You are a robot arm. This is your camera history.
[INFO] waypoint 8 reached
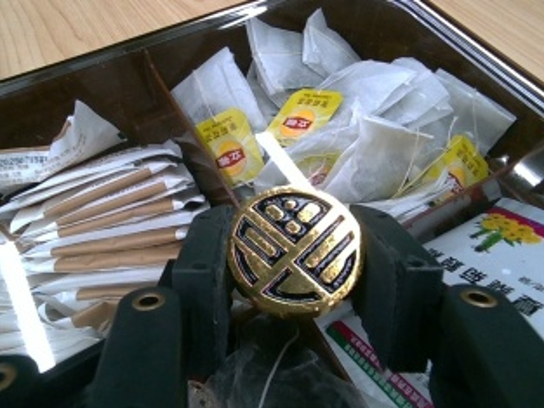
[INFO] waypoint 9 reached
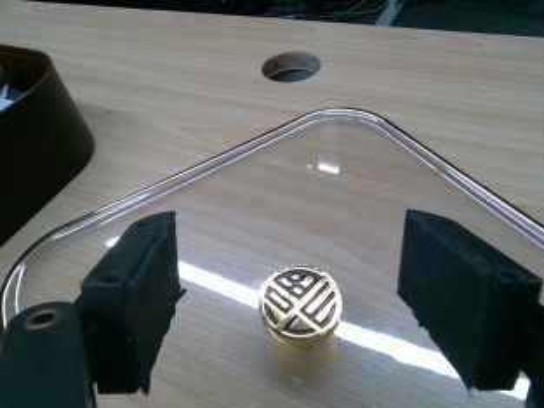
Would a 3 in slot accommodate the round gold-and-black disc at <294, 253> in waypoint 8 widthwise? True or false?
true

